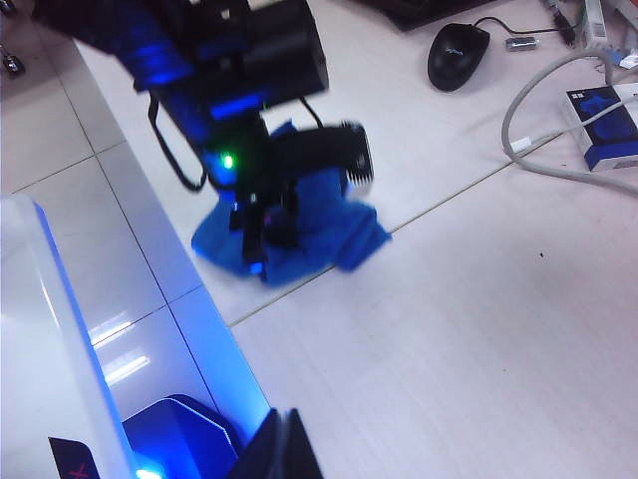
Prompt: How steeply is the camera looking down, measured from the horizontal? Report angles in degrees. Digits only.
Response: 62

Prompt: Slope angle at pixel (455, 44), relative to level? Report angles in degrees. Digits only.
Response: 10

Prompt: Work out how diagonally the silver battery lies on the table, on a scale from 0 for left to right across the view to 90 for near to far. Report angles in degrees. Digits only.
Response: 3

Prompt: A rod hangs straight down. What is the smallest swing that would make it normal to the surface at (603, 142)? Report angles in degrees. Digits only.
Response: 5

